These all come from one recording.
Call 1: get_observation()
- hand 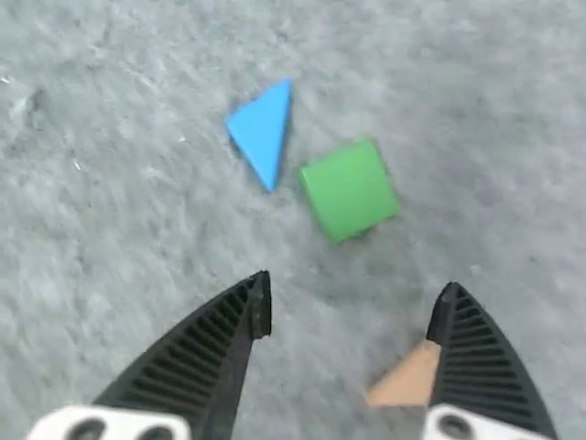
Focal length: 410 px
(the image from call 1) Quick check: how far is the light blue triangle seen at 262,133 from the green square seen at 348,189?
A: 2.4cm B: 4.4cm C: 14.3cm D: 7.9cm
B: 4.4cm

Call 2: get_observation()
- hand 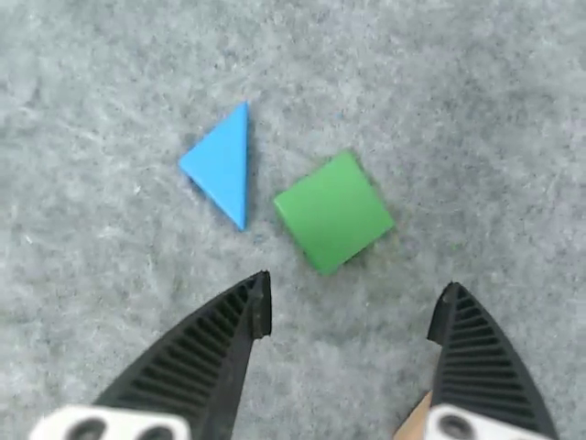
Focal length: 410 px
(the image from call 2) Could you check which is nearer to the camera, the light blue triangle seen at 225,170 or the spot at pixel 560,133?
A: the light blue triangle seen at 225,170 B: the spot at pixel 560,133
A: the light blue triangle seen at 225,170

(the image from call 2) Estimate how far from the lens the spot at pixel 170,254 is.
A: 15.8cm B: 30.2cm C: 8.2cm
A: 15.8cm

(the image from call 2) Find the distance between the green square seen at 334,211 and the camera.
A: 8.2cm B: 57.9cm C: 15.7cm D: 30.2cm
C: 15.7cm

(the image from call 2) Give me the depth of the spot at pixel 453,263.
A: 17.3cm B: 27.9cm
A: 17.3cm

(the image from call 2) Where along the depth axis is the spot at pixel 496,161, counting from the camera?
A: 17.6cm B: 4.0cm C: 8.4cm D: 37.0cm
A: 17.6cm

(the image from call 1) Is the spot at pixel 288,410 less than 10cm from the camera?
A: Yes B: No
B: No

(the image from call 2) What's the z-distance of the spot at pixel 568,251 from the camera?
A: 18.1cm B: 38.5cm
A: 18.1cm

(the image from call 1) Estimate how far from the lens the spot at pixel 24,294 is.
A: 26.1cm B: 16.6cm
B: 16.6cm

